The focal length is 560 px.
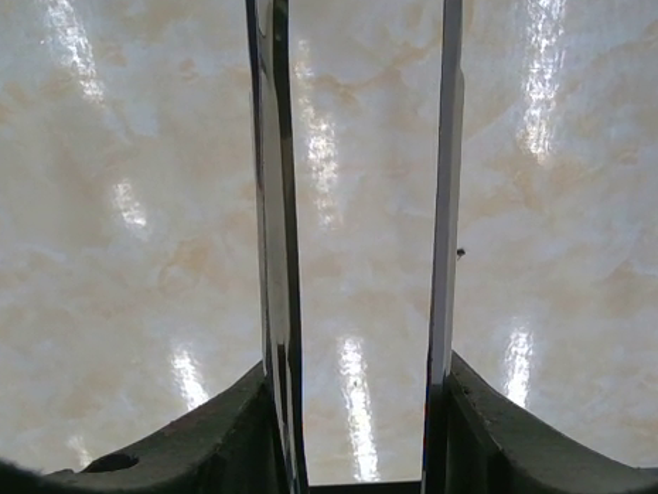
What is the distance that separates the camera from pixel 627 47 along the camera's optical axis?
0.213 m

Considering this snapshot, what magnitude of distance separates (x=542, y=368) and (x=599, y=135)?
0.133m

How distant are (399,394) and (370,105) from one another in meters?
0.166

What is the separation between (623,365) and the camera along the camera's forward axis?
293mm

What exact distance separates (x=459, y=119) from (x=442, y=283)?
0.082m

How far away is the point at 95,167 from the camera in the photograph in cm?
25.6

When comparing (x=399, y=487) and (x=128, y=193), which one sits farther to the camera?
(x=399, y=487)

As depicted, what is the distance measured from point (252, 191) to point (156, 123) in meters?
0.049

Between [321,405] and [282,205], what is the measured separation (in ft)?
0.420

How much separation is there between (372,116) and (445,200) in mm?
50

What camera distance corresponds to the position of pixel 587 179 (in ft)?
0.791

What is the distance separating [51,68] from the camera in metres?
0.235

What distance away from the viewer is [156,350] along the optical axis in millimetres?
307

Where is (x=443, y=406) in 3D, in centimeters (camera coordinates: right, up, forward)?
(2.3, -3.2, 10.9)

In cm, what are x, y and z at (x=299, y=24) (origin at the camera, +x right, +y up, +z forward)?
(-1.1, 8.5, 22.0)

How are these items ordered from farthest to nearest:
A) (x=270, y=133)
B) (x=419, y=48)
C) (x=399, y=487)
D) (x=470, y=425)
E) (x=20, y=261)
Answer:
(x=399, y=487) > (x=20, y=261) > (x=270, y=133) > (x=419, y=48) > (x=470, y=425)

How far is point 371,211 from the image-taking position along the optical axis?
0.257 m

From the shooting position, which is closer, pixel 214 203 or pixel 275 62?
pixel 275 62

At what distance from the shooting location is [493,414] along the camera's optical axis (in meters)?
0.091

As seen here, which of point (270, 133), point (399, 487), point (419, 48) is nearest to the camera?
point (419, 48)

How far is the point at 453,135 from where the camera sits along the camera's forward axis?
0.775 ft

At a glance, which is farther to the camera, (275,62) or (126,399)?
(126,399)

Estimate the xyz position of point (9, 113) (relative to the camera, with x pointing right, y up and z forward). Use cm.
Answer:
(-13.3, 5.5, 24.6)
